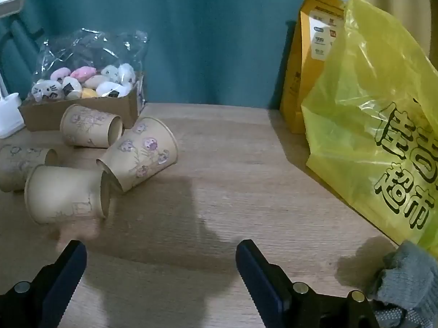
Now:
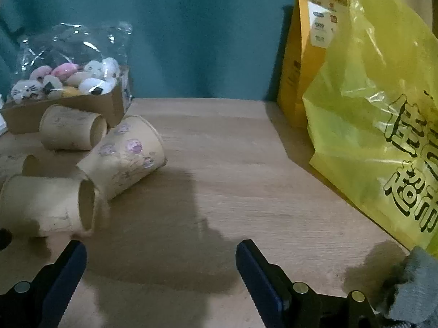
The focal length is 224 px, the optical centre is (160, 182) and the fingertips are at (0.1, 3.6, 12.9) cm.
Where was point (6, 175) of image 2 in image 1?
[29, 165]
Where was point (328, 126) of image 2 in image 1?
[323, 130]
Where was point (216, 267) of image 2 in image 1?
[219, 252]
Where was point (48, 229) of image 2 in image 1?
[69, 214]
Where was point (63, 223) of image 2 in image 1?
[84, 208]
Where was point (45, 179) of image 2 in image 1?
[69, 169]
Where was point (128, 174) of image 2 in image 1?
[145, 168]
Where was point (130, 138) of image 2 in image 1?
[147, 136]
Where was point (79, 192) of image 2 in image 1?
[101, 182]
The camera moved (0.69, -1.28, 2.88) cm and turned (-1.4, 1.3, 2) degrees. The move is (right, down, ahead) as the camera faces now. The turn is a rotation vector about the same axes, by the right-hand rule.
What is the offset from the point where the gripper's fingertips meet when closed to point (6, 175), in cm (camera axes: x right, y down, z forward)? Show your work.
Same point in image 1: (29, 165)
Lens distortion: too large to triangulate
Estimated depth: about 22.6 cm
Right of the camera: about -18.9 cm
Down from the camera: about -0.9 cm
From the fingertips = (right, down, depth) - fingertips = (-18.9, -0.9, 22.6) - (0.1, 3.6, 12.9) = (-19.0, -4.5, 9.7) cm
Would closing now pinch that exact spot? no
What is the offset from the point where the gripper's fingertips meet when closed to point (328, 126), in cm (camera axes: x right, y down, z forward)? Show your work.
Same point in image 1: (323, 130)
Lens distortion: noticeable, but triangulation still works here
Corrected for the turn = (323, 130) rotated by (1.4, -1.3, -2) degrees = (314, 120)
Shift in x = 314 - 328 = -14 px
Pixels from centre = 314 - 160 = 154 px
Depth = (focal length * move right - pixels from centre * move ahead) / shift = (224 * 0.69 - 154 * 2.88) / (-14) = (154.56 - 443.52) / (-14) = -288.96 / (-14) = 20.6 cm
Right of the camera: about 20.0 cm
Down from the camera: about -6.7 cm
From the fingertips = (right, down, depth) - fingertips = (20.0, -6.7, 20.6) - (0.1, 3.6, 12.9) = (19.9, -10.3, 7.7) cm
Would closing now pinch that exact spot? no
